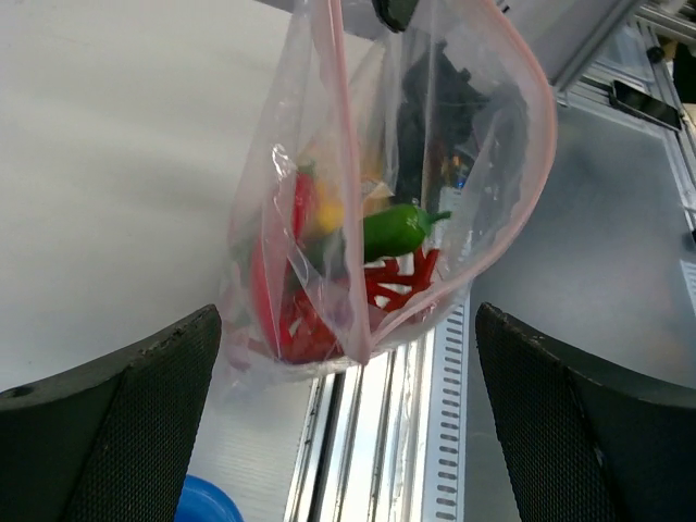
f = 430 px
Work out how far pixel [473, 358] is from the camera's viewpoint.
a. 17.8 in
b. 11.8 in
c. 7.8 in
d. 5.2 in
a
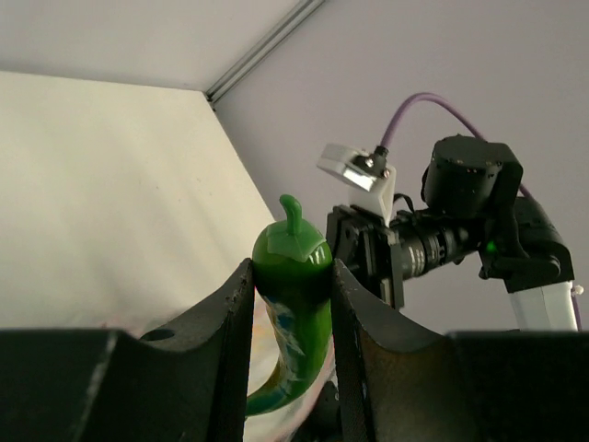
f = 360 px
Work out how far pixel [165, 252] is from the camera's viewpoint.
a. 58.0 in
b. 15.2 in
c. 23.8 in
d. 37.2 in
c
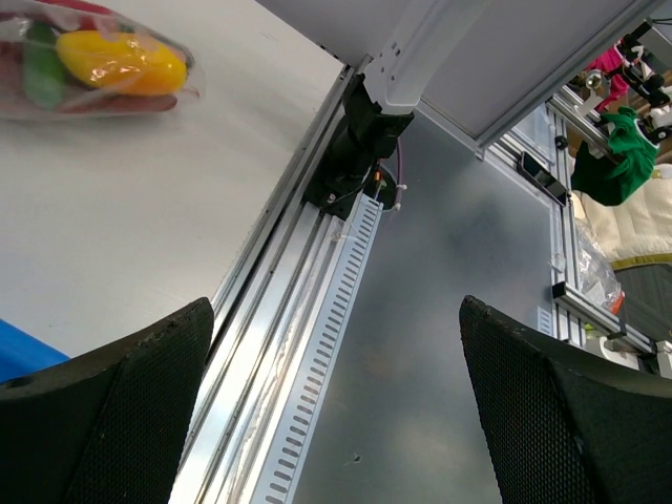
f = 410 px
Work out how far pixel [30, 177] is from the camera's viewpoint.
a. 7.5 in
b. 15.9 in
b
